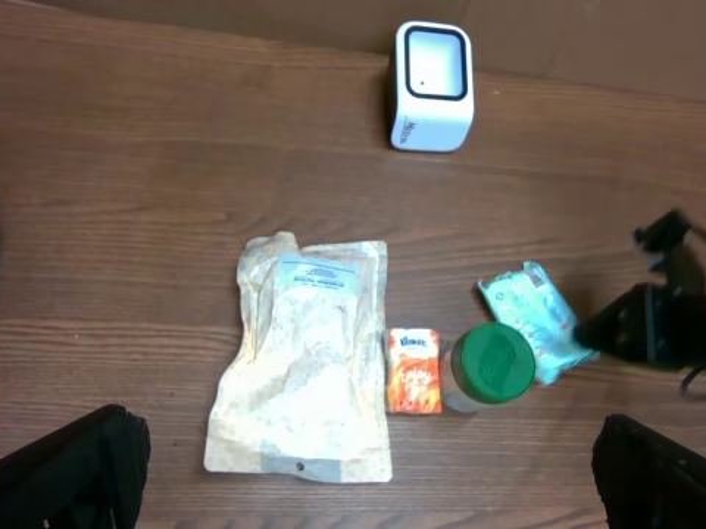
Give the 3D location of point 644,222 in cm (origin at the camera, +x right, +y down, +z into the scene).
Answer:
(36.8, -5.3, 58.8)

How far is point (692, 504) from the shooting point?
0.218 ft

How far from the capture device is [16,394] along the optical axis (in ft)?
1.311

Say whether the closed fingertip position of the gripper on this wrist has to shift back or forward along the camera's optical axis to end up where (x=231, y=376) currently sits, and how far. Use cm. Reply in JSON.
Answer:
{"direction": "forward", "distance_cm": 30.9}

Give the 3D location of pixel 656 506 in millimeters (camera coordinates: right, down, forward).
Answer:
(49, 39, 75)

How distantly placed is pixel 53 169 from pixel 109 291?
147 millimetres

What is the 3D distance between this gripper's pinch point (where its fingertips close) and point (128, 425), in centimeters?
4.7

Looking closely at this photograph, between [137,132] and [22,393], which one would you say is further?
[137,132]

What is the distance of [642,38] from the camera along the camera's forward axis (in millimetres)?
600

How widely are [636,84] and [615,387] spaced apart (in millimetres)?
446

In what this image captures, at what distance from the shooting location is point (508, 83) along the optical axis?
2.110 feet

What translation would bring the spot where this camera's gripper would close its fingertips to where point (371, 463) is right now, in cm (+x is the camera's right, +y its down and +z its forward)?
(1.4, 13.8, 31.4)

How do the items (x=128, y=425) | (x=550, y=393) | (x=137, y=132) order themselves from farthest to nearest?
(x=137, y=132) → (x=550, y=393) → (x=128, y=425)

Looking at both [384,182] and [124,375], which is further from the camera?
[384,182]

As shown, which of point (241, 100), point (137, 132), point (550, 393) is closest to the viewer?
point (550, 393)

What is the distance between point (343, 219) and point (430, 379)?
193 mm

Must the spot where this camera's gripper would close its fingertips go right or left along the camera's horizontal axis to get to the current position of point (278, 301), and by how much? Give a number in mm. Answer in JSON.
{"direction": "left", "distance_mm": 67}

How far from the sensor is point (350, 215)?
52.1 centimetres

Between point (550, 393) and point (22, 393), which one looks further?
point (550, 393)

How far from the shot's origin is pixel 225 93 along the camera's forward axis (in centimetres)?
55.7

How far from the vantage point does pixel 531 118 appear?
62.6 cm

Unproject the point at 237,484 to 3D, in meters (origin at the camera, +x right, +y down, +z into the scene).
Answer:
(-0.096, 0.184, 0.400)

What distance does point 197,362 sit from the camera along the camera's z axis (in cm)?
43.4

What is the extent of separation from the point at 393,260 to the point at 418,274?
3.0 cm

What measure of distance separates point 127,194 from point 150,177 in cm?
3.0

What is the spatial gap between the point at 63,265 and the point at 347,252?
0.266 meters

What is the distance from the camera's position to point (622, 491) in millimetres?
84
